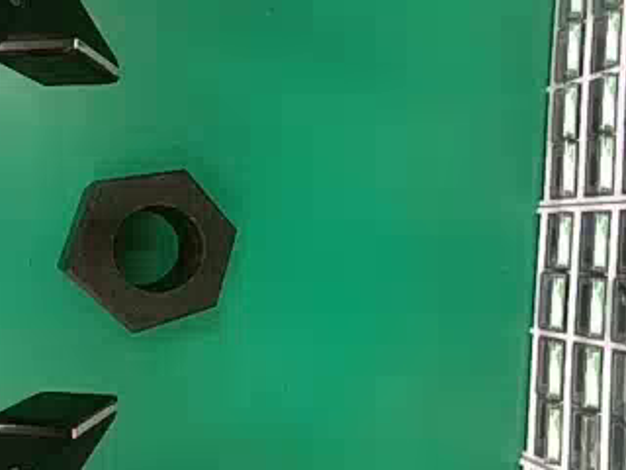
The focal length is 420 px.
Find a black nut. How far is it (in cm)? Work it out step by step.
Position in the image: (92, 235)
Edges: (100, 302), (202, 189)
Size in the image = √((202 - 100)² + (302 - 189)²) = 152 px
Real size ≈ 8.5 cm
Distance = focal length × real size / size in the image = 420 × 8.5 / 152 = 23.5 cm
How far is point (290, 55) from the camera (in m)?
0.352
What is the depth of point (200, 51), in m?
0.309
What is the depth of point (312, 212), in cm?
36.3
